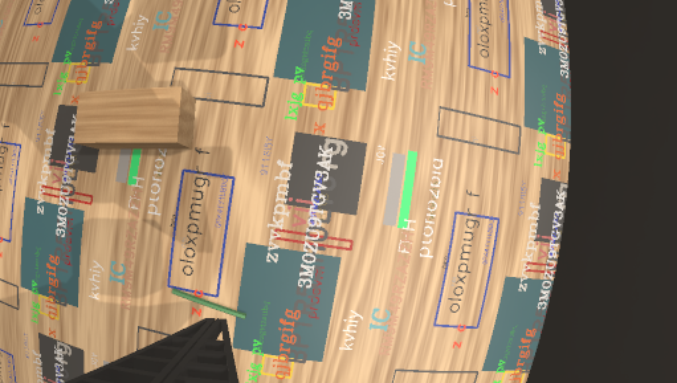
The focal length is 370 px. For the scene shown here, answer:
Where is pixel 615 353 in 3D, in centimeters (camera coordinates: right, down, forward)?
(35.5, 20.0, 34.8)

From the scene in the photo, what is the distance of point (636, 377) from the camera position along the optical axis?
0.30m

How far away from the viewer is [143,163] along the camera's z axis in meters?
0.19

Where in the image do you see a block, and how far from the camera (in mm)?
(135, 118), 165 mm

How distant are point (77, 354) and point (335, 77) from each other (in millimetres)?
240

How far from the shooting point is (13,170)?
0.590 feet

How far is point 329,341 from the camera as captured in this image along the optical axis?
199 mm

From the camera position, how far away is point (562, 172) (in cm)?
21.5

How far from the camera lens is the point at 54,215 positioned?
183 mm

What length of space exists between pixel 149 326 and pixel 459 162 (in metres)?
0.21

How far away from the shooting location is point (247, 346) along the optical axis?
0.637 ft

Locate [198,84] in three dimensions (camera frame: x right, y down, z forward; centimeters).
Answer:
(-7.9, -6.1, 19.4)

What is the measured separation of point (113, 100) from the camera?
164 mm
